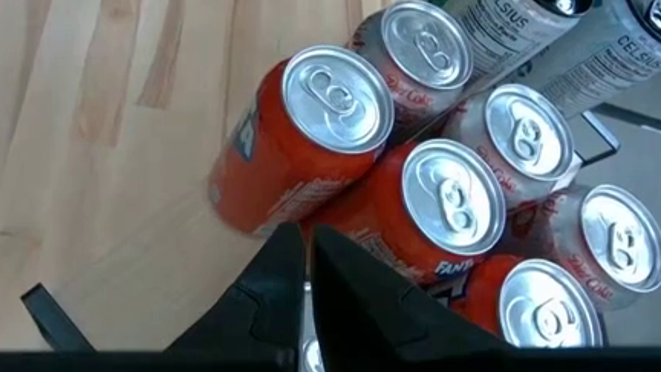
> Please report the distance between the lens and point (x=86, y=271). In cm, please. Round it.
26
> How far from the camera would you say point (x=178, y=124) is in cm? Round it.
47
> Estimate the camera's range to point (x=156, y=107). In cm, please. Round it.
47
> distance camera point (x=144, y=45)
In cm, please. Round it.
48
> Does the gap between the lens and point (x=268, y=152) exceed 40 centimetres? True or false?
false
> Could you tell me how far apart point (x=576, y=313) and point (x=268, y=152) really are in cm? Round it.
15
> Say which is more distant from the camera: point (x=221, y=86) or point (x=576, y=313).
point (x=221, y=86)
